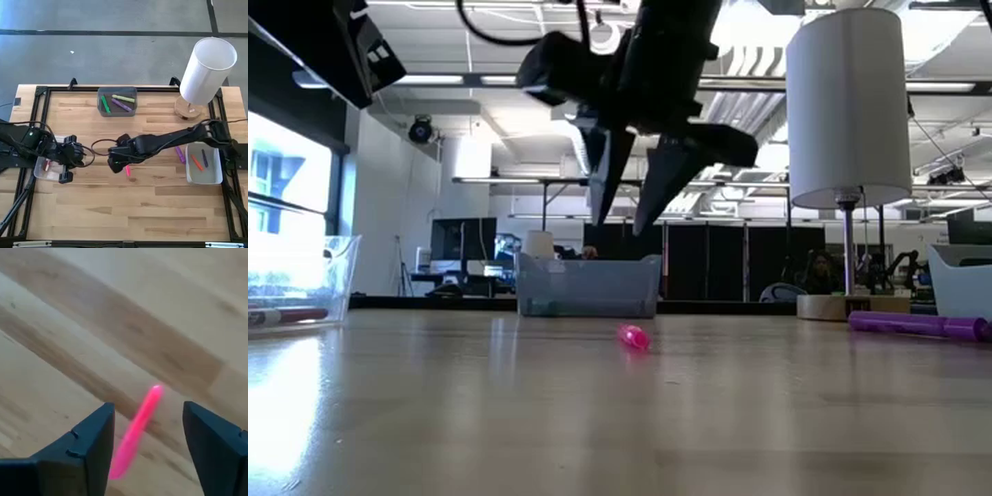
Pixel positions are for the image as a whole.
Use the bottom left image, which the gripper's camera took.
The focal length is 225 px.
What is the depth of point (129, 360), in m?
0.195
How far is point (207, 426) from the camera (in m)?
0.079
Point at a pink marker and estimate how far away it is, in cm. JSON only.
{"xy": [138, 428], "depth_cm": 19.0}
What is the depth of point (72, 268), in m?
0.200
